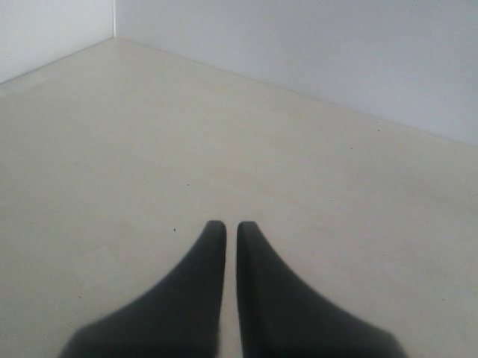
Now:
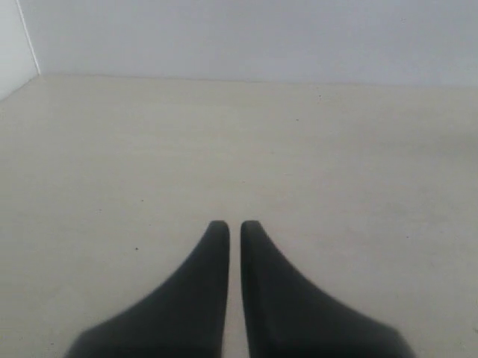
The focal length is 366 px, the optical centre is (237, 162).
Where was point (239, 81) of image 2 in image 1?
[301, 91]
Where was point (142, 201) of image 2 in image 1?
[187, 184]
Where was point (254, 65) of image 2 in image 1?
[320, 79]
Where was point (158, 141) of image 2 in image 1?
[212, 130]
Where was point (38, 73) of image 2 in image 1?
[113, 36]
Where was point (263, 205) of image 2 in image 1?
[303, 221]
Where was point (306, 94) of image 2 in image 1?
[365, 121]
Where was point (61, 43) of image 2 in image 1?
[142, 13]
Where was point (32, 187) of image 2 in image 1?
[89, 143]
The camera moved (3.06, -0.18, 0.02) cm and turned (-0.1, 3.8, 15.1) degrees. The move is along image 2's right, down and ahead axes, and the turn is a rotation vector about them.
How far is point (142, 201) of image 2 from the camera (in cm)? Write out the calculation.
In image 1: (187, 184)
Lens distortion: small
Corrected for the turn = (187, 184) rotated by (0.1, -3.8, -15.1) degrees = (170, 199)
Parallax in x = 170 − 142 = 28 px
Pixels from centre = 170 − 237 = -67 px
Depth = (focal length × move right − pixels from centre × move ahead) ÷ parallax = (366 × 3.06 − (-67) × 0.02) ÷ 28 = (1119.96 − (-1.34)) ÷ 28 = 1121.3 ÷ 28 = 40.0 cm
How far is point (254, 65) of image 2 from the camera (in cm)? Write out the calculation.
In image 1: (320, 79)
Lens distortion: small
Corrected for the turn = (320, 79) rotated by (0.1, -3.8, -15.1) degrees = (271, 64)
Parallax in x = 271 − 254 = 17 px
Pixels from centre = 271 − 237 = 34 px
Depth = (focal length × move right − pixels from centre × move ahead) ÷ parallax = (366 × 3.06 − 34 × 0.02) ÷ 17 = (1119.96 − 0.68) ÷ 17 = 1119.28 ÷ 17 = 65.8 cm
